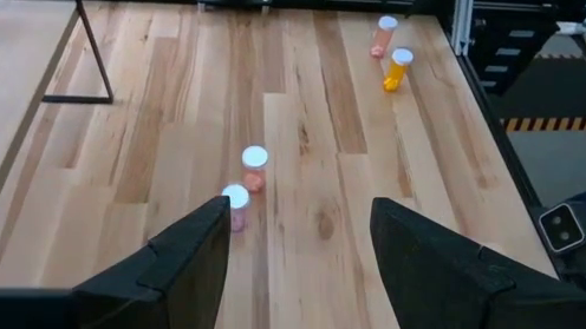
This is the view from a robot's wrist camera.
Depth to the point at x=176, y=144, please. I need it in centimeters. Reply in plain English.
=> Estimated at 46.9 cm.
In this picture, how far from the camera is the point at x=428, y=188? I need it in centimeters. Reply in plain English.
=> It's roughly 47.8 cm from the lens.
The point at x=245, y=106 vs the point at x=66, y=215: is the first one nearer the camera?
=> no
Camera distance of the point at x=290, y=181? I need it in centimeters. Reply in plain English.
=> Looks like 45.9 cm.
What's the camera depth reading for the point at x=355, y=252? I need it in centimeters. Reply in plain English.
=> Maybe 41.9 cm.
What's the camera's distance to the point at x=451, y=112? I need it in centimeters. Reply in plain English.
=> 55.7 cm, roughly.
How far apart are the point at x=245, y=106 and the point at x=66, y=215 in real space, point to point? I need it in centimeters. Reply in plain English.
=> Around 25.1 cm.
